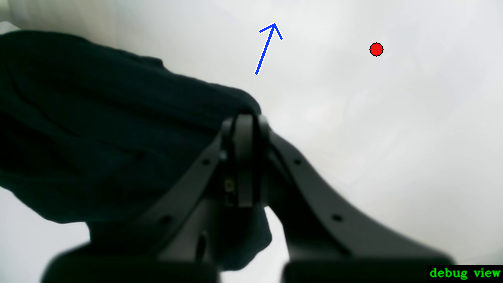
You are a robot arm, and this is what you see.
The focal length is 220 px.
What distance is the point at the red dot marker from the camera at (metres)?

0.462 m

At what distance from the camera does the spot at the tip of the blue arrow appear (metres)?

0.494 m

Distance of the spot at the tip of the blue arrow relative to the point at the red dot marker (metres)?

0.231 m

